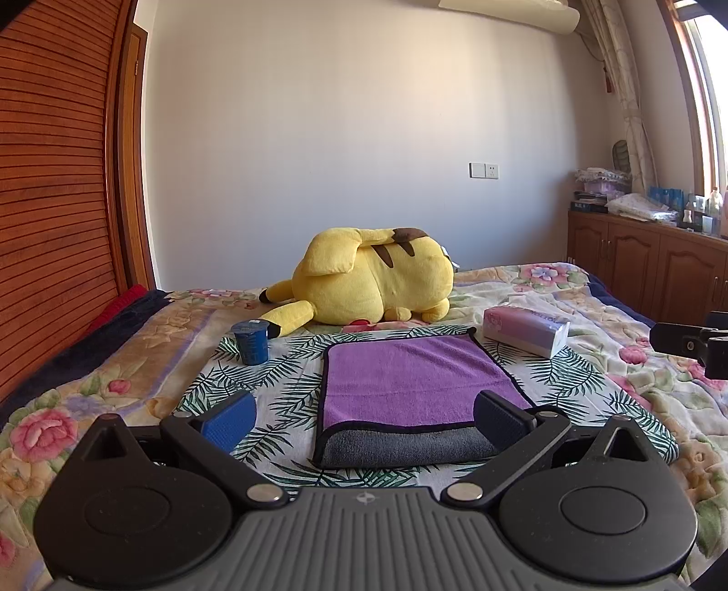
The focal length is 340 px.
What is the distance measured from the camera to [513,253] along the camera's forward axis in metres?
1.761

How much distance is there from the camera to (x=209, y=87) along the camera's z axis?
4.419 ft

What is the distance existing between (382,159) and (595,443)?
1.702 m

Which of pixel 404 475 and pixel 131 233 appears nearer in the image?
pixel 404 475

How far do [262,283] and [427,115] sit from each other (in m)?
1.240

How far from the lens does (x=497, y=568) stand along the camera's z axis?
39mm

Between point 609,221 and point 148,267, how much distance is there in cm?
242.9

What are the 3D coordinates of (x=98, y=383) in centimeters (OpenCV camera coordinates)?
(-45.0, 11.6, 42.7)

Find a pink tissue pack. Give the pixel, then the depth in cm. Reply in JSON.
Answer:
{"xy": [528, 329], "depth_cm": 53.9}

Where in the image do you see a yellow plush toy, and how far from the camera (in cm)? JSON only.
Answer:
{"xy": [378, 282], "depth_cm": 74.7}

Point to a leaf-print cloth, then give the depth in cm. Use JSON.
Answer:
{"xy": [291, 391], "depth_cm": 46.8}

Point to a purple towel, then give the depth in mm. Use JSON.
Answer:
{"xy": [409, 378], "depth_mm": 485}

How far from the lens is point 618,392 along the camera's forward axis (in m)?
0.396

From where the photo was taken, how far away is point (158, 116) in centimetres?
136.2

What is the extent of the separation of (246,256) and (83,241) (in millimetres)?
1119

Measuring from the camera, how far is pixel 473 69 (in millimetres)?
1406

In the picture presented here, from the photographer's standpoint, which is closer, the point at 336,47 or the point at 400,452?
the point at 400,452

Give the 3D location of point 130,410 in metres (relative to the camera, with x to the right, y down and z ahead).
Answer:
(-0.360, 0.146, 0.408)

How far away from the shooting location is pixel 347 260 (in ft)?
2.328

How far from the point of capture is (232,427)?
0.113m

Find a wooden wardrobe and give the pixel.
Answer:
(55,182)

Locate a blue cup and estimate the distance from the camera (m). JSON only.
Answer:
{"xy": [251, 340], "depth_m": 0.527}
